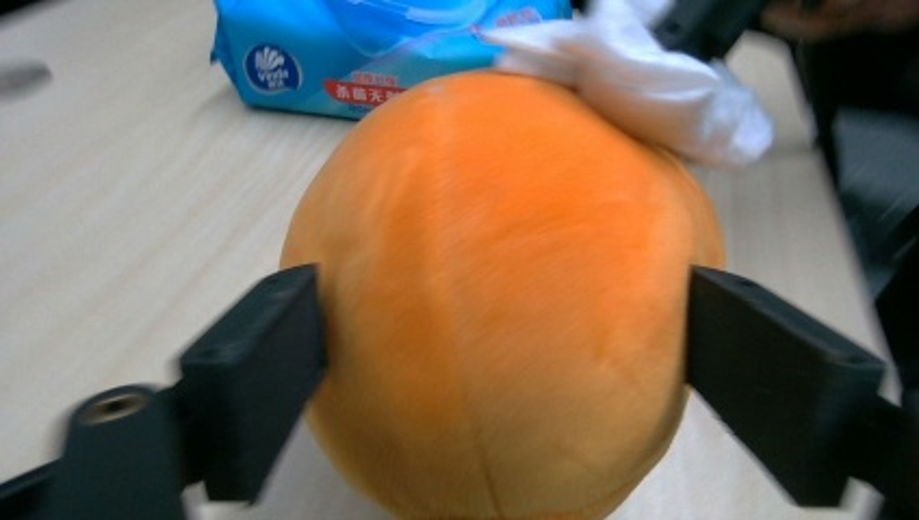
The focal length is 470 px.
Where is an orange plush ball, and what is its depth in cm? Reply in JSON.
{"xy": [499, 302], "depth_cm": 7.8}
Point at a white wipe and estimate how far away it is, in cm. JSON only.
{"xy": [651, 87], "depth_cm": 9.7}
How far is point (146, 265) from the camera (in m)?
0.213
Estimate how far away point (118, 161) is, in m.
0.262
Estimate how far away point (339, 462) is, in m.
0.093
